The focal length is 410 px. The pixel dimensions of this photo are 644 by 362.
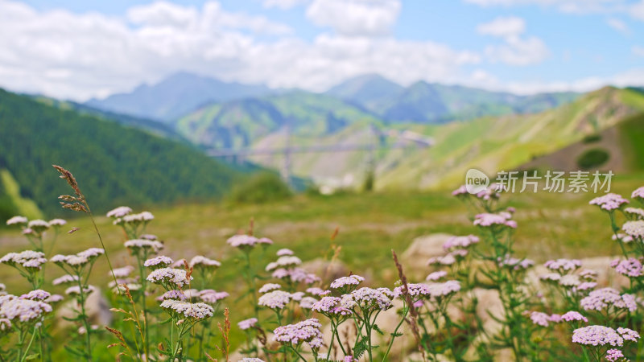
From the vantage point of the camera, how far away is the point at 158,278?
2793 millimetres

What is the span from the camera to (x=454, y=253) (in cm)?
559

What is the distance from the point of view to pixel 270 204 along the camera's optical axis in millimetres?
36938

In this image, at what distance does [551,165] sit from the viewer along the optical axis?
52250mm

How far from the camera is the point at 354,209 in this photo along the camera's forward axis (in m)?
29.4

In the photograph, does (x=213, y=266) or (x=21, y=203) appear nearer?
(x=213, y=266)

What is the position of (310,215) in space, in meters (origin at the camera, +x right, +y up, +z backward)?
(-0.81, -2.37, -28.36)

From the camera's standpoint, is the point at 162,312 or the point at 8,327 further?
the point at 162,312

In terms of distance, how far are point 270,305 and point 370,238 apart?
55.4 feet

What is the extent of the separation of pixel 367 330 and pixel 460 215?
2325cm

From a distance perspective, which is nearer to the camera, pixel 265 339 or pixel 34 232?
pixel 265 339

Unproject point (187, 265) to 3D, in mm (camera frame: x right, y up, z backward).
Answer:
(-875, -546, -2654)

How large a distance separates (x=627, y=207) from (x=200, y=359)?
493 cm

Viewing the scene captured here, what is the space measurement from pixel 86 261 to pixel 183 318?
2.09m

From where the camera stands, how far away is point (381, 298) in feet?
8.87

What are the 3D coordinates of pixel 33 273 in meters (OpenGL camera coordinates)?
(-2.64, -0.84, -3.74)

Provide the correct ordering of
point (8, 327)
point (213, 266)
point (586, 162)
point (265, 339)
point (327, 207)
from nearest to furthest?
point (8, 327), point (265, 339), point (213, 266), point (327, 207), point (586, 162)

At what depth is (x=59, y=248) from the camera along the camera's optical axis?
20875 millimetres

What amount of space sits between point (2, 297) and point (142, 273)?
59.9 inches

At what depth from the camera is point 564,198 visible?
27000mm

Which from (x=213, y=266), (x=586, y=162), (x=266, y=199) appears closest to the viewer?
(x=213, y=266)

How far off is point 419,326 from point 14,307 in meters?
4.00

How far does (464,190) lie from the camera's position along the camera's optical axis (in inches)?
237
